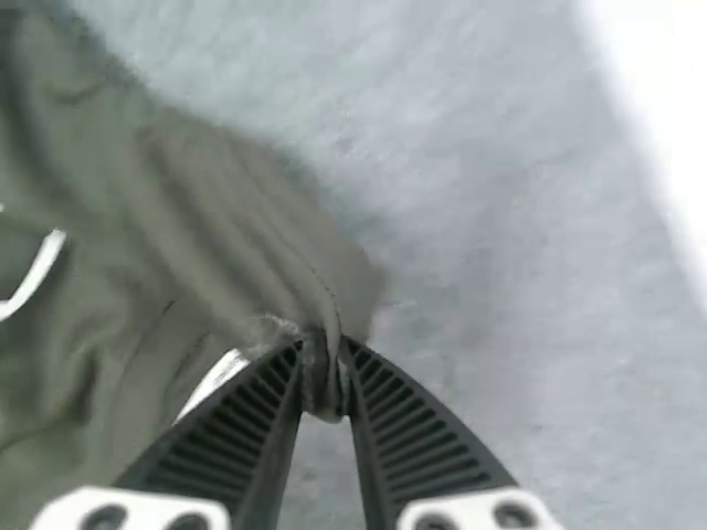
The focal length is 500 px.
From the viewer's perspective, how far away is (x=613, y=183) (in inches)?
11.34

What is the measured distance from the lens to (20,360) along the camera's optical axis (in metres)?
0.180

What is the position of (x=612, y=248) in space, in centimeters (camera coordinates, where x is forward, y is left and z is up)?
(29.7, -14.7, 1.0)

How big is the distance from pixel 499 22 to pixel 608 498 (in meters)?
0.302

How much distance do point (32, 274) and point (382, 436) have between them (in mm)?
153

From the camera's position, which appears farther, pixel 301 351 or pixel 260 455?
pixel 301 351

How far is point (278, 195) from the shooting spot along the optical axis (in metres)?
0.204

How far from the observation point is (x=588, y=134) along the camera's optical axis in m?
0.276

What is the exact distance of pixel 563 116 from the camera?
269 millimetres

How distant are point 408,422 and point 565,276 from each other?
21.9 centimetres

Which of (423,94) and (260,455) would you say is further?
(423,94)

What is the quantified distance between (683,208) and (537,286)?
0.335ft

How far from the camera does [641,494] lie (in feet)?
1.125

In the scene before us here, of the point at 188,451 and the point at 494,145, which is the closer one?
the point at 188,451

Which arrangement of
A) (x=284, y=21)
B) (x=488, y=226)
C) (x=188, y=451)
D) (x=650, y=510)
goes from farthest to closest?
1. (x=650, y=510)
2. (x=488, y=226)
3. (x=284, y=21)
4. (x=188, y=451)

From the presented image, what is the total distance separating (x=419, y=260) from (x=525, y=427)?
0.416 ft

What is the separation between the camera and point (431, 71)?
0.237 metres

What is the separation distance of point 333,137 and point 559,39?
0.440 feet

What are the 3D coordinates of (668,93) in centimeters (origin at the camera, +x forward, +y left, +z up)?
(25.8, -15.7, 8.9)

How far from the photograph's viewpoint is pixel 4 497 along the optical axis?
18.1cm

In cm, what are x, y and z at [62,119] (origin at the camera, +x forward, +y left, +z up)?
(18.1, 11.0, 5.3)

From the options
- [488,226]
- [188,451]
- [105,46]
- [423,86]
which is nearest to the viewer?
[188,451]

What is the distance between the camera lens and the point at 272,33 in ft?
0.681
